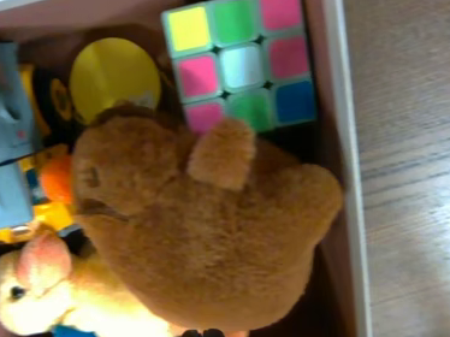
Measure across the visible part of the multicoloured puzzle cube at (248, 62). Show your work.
Real span ≈ 5.5 cm
Edges: (176, 77), (307, 51)
Span in the image = √((307 - 176)² + (77 - 51)²) = 134 px
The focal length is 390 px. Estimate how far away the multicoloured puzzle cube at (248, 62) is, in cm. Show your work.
Distance from the camera = focal length × real span / span in the image = 390 × 5.5 / 134 = 16.0 cm
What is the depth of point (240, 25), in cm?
15.8
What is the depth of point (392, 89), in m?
0.220
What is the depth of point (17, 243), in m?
0.207
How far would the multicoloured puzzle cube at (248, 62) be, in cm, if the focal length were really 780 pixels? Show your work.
Distance from the camera = focal length × real span / span in the image = 780 × 5.5 / 134 = 32.0 cm
